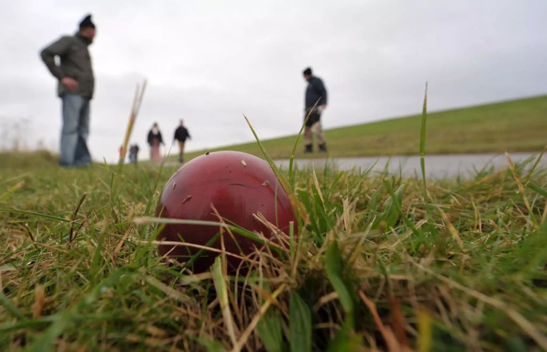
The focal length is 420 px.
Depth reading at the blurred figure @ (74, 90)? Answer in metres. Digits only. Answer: 4.65
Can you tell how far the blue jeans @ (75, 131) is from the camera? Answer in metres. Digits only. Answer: 4.83
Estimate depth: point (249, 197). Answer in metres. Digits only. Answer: 1.30
